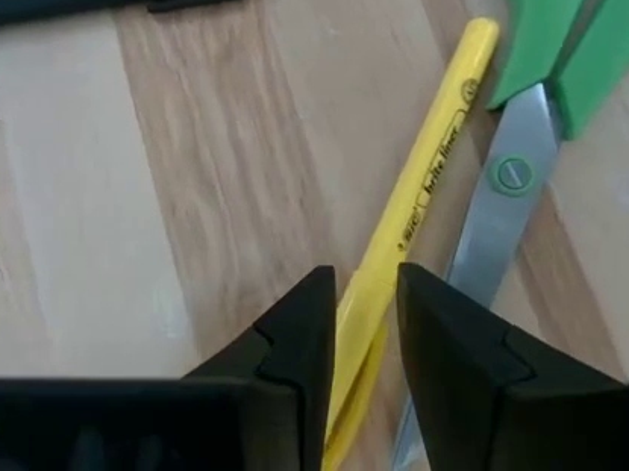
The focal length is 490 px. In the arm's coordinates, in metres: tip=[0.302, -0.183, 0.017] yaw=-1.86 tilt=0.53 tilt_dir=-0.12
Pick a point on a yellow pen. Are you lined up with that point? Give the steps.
Yellow pen: at (429, 153)
Going straight down, the gripper lands at: (369, 289)
Gap right in the image ≈ 0.016 m
Gap up in the image ≈ 0.034 m
Image right, in the arm's axes = (cos(yaw), sin(yaw)) = (cos(-1.86), sin(-1.86)) = (-0.285, -0.958)
Image up, in the arm's axes = (-sin(yaw), cos(yaw)) = (0.958, -0.285)
Move = gap right × image right + gap up × image up = 0.016 × (-0.285, -0.958) + 0.034 × (0.958, -0.285) = (0.028, -0.025) m
New position = tip + move = (0.302, -0.183) + (0.028, -0.025) = (0.330, -0.208) m
Length of the move = √(0.028² + (-0.025)²) = 0.038 m
Lined up (within 0.02 m)? 0.038 ≥ 0.02, so no
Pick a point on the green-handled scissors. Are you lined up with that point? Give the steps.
Green-handled scissors: at (535, 20)
Going straight down, the gripper lands at: (369, 289)
Gap right in the image ≈ 0.044 m
Gap up in the image ≈ 0.068 m
Image right, in the arm's axes = (cos(yaw), sin(yaw)) = (cos(-1.86), sin(-1.86)) = (-0.285, -0.958)
Image up, in the arm's axes = (-sin(yaw), cos(yaw)) = (0.958, -0.285)
Move = gap right × image right + gap up × image up = 0.044 × (-0.285, -0.958) + 0.068 × (0.958, -0.285) = (0.053, -0.062) m
New position = tip + move = (0.302, -0.183) + (0.053, -0.062) = (0.355, -0.245) m
Length of the move = √(0.053² + (-0.062)²) = 0.082 m
Lined up (within 0.02 m)? 0.082 ≥ 0.02, so no
